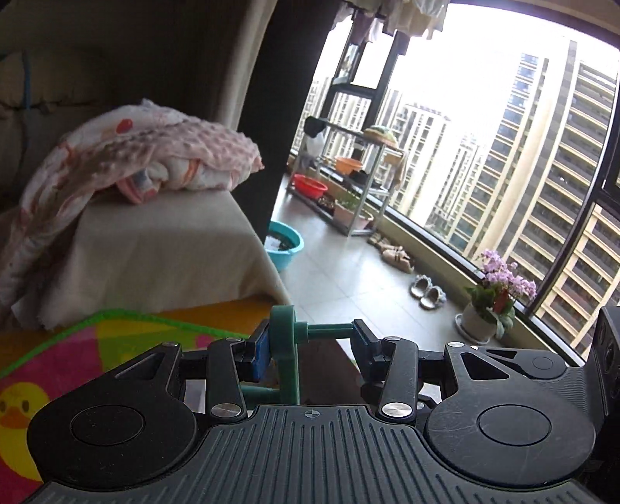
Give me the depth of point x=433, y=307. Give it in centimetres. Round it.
~163 centimetres

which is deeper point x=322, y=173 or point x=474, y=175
point x=322, y=173

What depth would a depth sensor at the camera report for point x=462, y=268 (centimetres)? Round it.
~182 centimetres

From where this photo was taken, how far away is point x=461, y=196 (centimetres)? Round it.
~205 centimetres

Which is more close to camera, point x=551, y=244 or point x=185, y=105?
point x=185, y=105

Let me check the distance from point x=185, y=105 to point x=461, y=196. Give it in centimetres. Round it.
~206 centimetres

